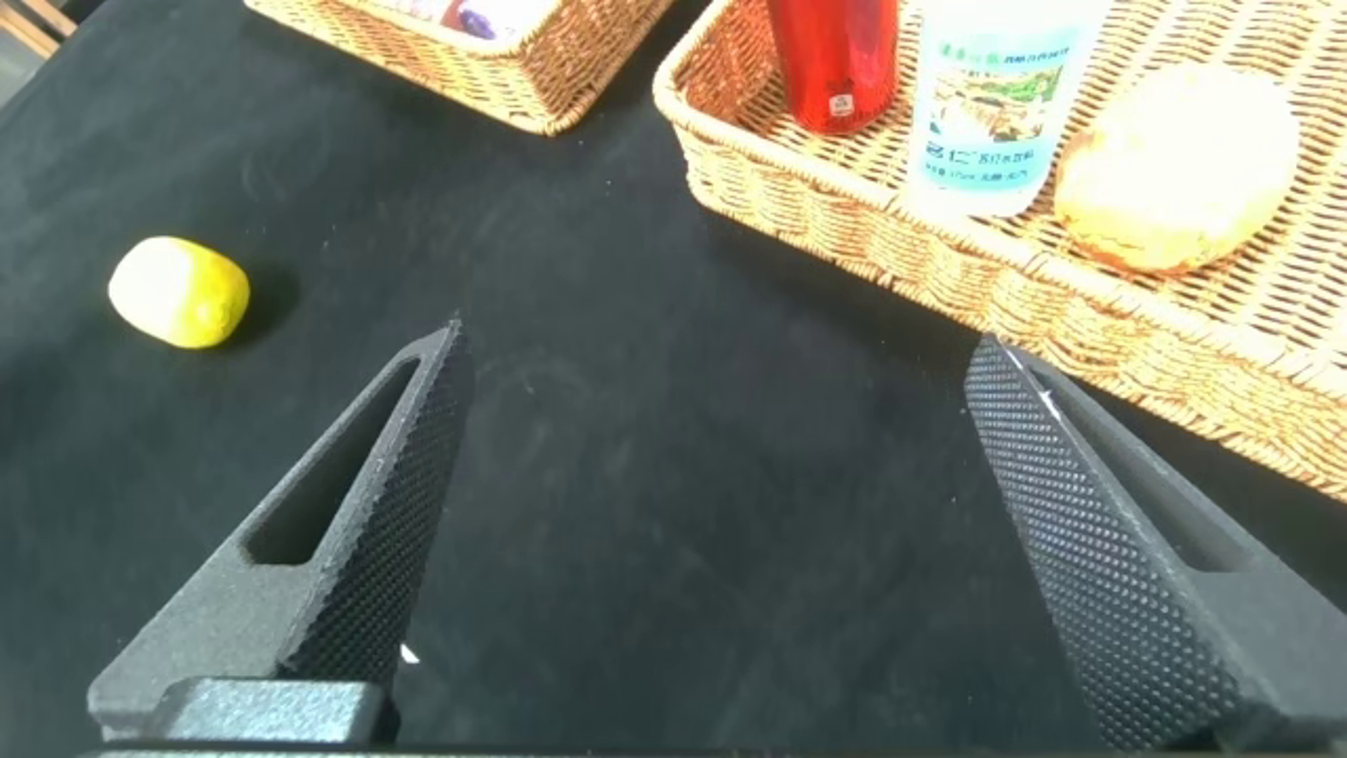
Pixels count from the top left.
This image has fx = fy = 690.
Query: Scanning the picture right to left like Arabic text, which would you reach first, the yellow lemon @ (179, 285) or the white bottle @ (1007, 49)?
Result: the white bottle
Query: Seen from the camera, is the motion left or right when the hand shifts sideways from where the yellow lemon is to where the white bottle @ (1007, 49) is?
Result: right
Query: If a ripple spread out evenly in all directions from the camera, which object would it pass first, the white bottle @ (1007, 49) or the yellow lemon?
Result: the white bottle
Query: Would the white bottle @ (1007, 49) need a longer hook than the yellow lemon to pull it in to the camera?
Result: no
